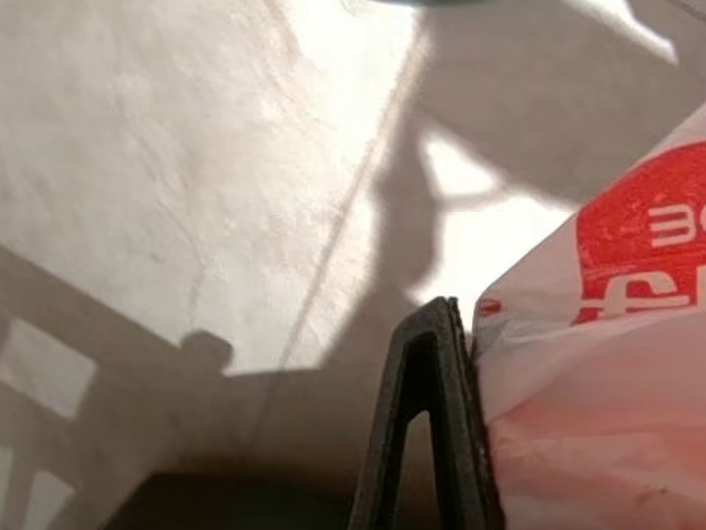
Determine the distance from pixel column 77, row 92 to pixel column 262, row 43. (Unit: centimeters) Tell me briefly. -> About 12.6 centimetres apart.
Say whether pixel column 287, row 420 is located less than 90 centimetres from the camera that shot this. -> Yep.
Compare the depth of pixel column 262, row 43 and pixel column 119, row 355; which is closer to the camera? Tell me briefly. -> It looks like pixel column 262, row 43 is nearer.
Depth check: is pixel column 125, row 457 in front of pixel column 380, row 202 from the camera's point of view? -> Nope.
